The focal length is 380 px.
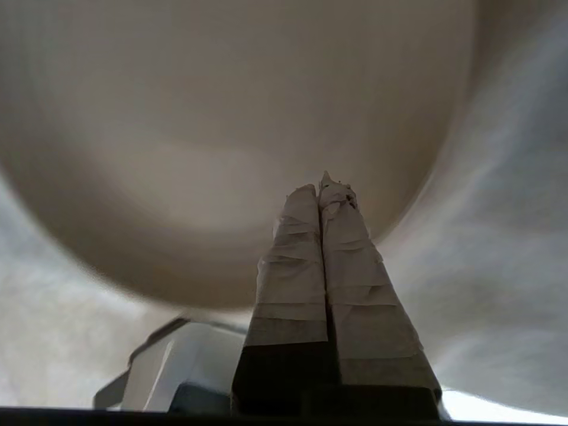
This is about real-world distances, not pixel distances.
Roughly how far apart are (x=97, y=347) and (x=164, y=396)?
0.553 meters

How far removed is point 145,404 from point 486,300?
0.562 metres

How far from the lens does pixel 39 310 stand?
3.353 ft

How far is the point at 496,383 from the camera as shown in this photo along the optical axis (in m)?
0.176

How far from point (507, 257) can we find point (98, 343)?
3.537ft

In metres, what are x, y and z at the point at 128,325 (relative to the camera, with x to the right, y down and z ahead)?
(-0.386, 0.279, 0.949)

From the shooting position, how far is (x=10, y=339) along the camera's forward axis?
1.093m

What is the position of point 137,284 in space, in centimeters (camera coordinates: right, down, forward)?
(-6.7, 3.3, 17.5)

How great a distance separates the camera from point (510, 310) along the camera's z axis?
0.152 metres

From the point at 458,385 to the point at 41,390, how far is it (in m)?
1.322

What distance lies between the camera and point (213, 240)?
0.583 feet

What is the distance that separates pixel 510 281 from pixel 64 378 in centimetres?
125.9

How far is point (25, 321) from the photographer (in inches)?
41.37

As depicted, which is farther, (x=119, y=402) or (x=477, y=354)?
(x=119, y=402)

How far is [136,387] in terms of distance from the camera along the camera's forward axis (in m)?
0.575

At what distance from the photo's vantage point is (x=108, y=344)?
990mm

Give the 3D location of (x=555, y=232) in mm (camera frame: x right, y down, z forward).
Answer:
(94, 7, 129)

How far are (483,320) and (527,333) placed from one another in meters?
0.017

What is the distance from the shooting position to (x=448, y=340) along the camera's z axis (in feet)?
0.558
